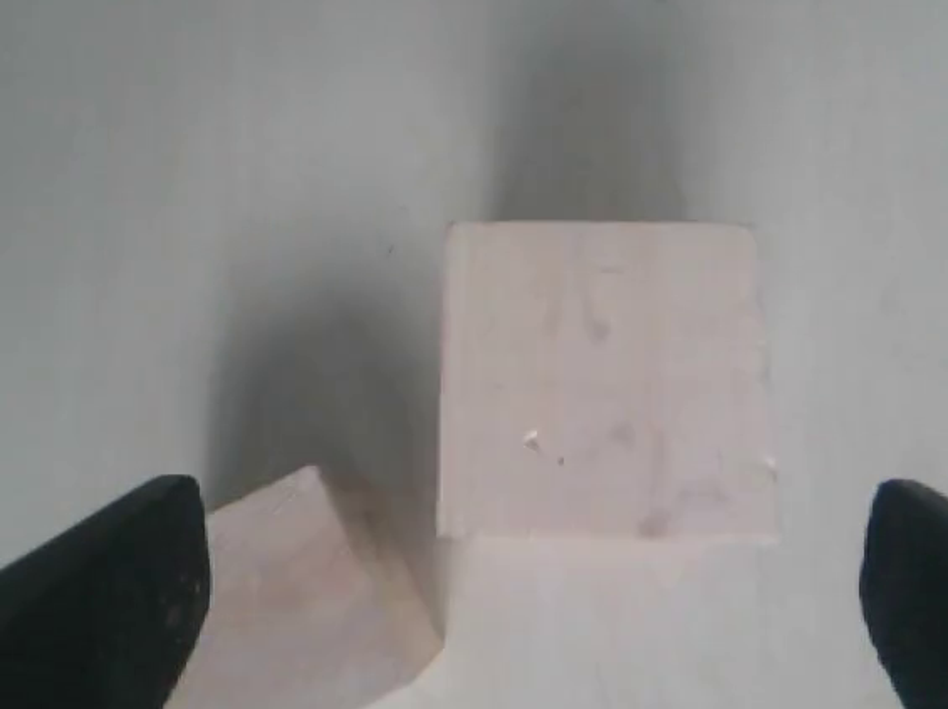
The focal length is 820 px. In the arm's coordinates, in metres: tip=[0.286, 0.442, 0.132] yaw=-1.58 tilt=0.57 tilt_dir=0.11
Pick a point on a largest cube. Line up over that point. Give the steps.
Largest cube: at (601, 394)
Where the gripper would land: (548, 511)
Error right in the picture ≈ 0.013 m
Error up in the picture ≈ 0.027 m
Picture right, in the arm's axes = (cos(yaw), sin(yaw)) = (cos(-1.58), sin(-1.58)) = (-0.009, -1.000)
Picture up, in the arm's axes = (-sin(yaw), cos(yaw)) = (1.000, -0.009)
Move = error right × picture right + error up × picture up = 0.013 × (-0.009, -1.000) + 0.027 × (1.000, -0.009) = (0.027, -0.013) m
Target = tip + move = (0.286, 0.442) + (0.027, -0.013) = (0.313, 0.429) m
Distance to move = √(0.027² + (-0.013)²) = 0.030 m
Lined up to begin with (within 0.02 m)? 0.030 ≥ 0.02, so no
